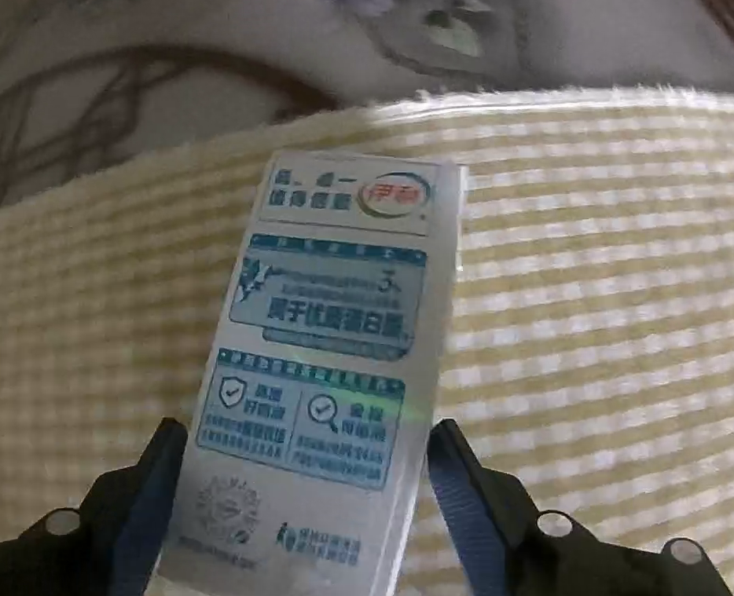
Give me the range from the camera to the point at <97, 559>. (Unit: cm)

About 6 cm from the camera.

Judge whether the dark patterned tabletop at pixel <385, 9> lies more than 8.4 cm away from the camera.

Yes.

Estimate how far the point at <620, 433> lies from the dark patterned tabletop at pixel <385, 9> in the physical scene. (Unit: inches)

Around 7 in.

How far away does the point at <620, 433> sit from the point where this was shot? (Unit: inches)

Roughly 5 in from the viewpoint.

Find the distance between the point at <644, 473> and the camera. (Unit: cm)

It's about 12 cm away.

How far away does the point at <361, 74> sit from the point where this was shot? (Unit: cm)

Maybe 17 cm.

